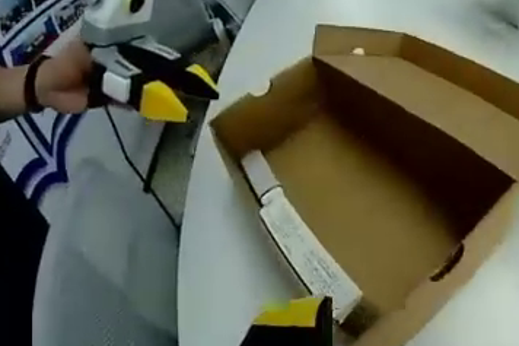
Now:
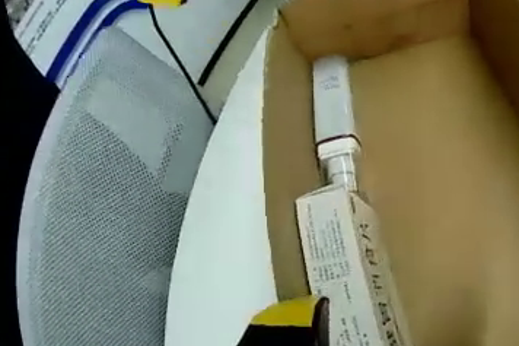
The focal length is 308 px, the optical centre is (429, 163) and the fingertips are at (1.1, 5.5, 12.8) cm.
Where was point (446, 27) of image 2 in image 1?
[313, 110]
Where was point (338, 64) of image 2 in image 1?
[258, 156]
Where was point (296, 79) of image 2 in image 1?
[236, 168]
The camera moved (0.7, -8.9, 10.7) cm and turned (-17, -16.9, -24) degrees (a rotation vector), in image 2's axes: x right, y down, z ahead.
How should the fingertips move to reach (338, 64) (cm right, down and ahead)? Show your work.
In image 1: (258, 156)
Lens distortion: too large to triangulate
Estimated depth ≈ 22.5 cm
Right of the camera ≈ -7.1 cm
Down from the camera ≈ -7.7 cm
From the fingertips = (right, down, depth) - fingertips = (-7.1, -7.7, 22.5) - (1.1, 5.5, 12.8) = (-8.2, -13.2, 9.7) cm
Between the fingers? no
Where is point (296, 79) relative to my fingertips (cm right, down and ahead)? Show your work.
In image 1: (236, 168)
Lens distortion: too large to triangulate
Estimated depth ≈ 19.7 cm
Right of the camera ≈ -9.4 cm
Down from the camera ≈ -5.9 cm
From the fingertips = (right, down, depth) - fingertips = (-9.4, -5.9, 19.7) - (1.1, 5.5, 12.8) = (-10.5, -11.4, 6.9) cm
Between the fingers? no
